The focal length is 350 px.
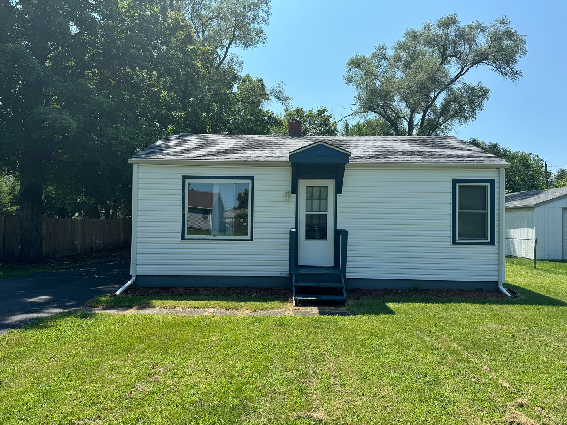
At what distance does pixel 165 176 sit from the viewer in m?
8.61

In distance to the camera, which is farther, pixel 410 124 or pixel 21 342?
pixel 410 124

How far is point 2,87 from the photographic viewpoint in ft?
40.5

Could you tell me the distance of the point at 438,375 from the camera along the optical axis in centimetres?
389

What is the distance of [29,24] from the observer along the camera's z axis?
12812 millimetres

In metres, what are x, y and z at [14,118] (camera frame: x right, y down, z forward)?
(-10.17, -3.55, 13.11)

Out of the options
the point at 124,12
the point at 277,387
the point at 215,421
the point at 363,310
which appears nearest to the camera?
the point at 215,421

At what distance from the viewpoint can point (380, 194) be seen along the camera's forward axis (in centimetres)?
866

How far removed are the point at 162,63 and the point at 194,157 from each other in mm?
9943

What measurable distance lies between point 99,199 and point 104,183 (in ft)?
11.8

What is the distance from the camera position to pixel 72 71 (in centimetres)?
1417

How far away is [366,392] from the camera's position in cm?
349

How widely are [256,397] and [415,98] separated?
2585 cm

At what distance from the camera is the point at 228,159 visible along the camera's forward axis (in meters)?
8.57

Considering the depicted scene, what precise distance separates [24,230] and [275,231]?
11.2 meters

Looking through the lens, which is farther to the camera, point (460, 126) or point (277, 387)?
point (460, 126)

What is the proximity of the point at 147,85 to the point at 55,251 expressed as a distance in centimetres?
861

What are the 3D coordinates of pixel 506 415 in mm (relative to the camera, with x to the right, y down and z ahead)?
(2013, 1835, 3127)

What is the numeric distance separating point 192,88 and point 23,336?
1788 centimetres

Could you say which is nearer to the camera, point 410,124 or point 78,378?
point 78,378

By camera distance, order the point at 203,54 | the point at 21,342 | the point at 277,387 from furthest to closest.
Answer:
the point at 203,54, the point at 21,342, the point at 277,387

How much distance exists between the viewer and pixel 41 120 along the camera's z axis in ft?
40.2

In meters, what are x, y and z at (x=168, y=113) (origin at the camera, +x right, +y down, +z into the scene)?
(-5.79, -4.98, 17.48)
